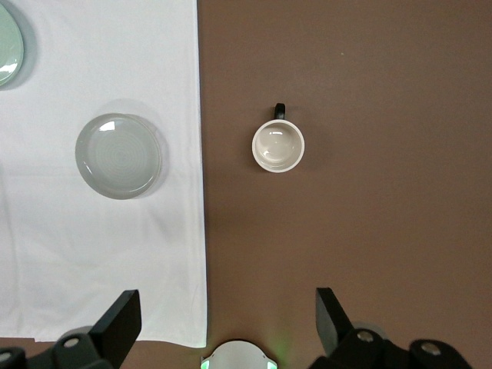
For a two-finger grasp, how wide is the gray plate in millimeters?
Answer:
Somewhere near 187 millimetres.
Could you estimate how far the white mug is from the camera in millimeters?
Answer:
Somewhere near 622 millimetres.
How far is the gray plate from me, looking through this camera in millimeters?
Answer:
642 millimetres from the camera.
